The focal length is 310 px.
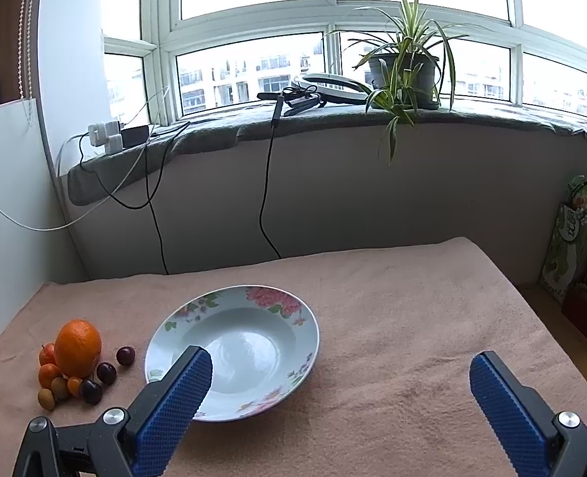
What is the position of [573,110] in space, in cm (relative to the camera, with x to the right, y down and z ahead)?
(153.0, -79.0, 111.1)

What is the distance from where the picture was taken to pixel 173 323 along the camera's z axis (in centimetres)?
32.4

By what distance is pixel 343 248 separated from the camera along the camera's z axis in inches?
23.86

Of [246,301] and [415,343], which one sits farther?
[246,301]

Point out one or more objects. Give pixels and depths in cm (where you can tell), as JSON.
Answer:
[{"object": "pink blanket", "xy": [387, 449], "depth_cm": 18.6}, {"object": "windowsill", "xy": [488, 112], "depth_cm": 51.1}, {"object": "green bag", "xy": [574, 231], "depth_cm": 50.9}, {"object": "potted plant", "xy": [402, 69]}]

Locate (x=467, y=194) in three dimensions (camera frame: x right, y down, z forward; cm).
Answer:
(35.2, -9.7, 56.2)

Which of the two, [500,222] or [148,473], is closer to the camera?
[148,473]

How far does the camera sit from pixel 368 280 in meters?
0.390

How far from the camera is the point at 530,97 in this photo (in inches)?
44.21

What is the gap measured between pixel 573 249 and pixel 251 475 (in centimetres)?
78.7

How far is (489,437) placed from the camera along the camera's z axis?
169mm

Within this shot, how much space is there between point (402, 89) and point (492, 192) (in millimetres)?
327

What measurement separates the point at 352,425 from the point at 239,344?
15.1 cm

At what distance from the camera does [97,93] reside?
27.49 inches

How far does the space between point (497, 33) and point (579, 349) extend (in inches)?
54.04

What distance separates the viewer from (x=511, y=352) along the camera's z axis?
0.238 meters

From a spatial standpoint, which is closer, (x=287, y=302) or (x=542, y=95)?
(x=287, y=302)

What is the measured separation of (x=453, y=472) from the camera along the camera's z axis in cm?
15.5
